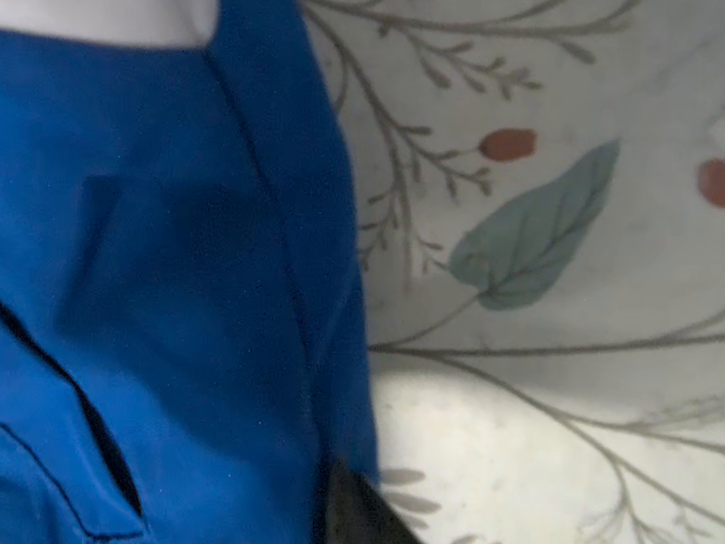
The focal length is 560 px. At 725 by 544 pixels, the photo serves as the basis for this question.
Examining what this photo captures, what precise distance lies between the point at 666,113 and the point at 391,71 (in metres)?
0.042

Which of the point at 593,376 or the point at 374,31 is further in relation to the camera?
the point at 593,376

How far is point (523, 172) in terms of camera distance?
0.110m

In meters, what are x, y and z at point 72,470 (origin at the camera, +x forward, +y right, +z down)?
(0.110, -0.059, 0.039)

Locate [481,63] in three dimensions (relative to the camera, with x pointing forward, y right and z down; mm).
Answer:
(102, 19, -33)

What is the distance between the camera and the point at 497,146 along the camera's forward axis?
108 millimetres

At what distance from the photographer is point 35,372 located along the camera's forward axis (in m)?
0.098

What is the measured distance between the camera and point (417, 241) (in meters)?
0.114

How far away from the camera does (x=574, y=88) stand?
10.5 cm

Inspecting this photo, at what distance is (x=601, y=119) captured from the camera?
0.107 meters

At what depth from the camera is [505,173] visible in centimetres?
11.0

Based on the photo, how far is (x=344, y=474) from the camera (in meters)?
0.098

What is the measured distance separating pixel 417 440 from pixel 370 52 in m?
0.074

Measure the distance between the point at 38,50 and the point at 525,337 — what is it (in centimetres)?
9.8

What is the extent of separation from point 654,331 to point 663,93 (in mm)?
39

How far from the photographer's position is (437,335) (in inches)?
4.78

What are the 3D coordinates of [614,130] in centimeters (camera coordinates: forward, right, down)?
(10.8, 3.8, -2.2)

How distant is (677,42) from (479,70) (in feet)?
0.089

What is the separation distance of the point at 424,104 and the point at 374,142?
1.0 cm

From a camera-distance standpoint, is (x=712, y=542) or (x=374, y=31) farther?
(x=712, y=542)
